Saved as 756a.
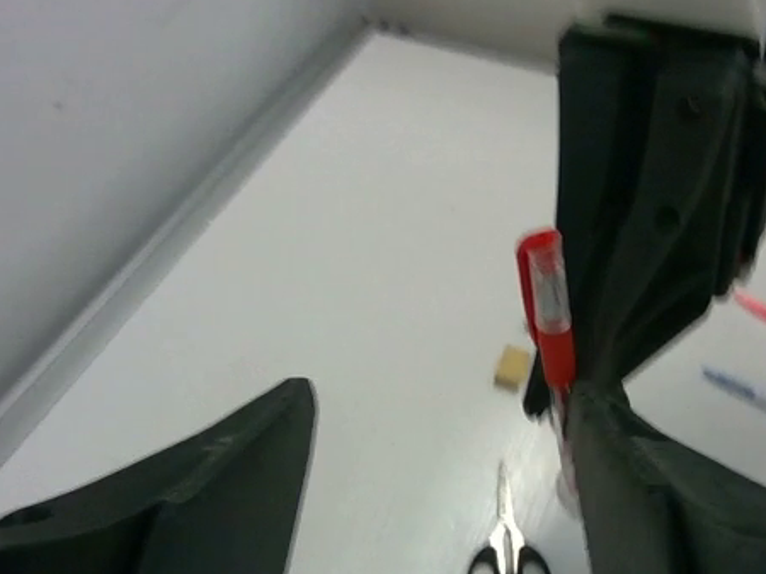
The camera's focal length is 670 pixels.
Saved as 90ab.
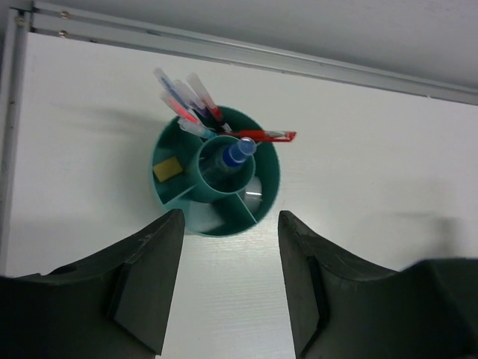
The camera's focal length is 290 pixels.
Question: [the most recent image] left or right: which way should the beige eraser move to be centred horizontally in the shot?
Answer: right

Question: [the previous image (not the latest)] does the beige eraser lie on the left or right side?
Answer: right

